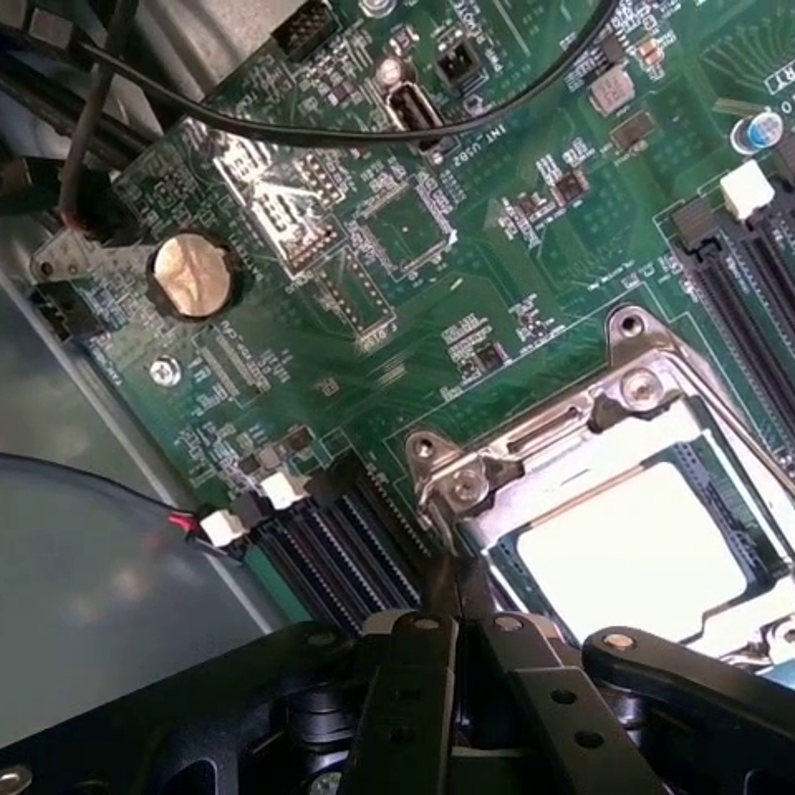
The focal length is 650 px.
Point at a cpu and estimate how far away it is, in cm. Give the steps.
Location: (638, 547)
Edge pixels: (557, 612), (714, 522)
Size in pixels = √((714 - 557)² + (612 - 522)²) = 181 px
Physical size ≈ 4.3 cm
Distance = focal length · physical size / size in pixels = 650 · 4.3 / 181 = 15.4 cm
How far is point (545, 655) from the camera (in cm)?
10.2
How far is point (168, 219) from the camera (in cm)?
16.0
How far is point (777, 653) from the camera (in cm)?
15.6
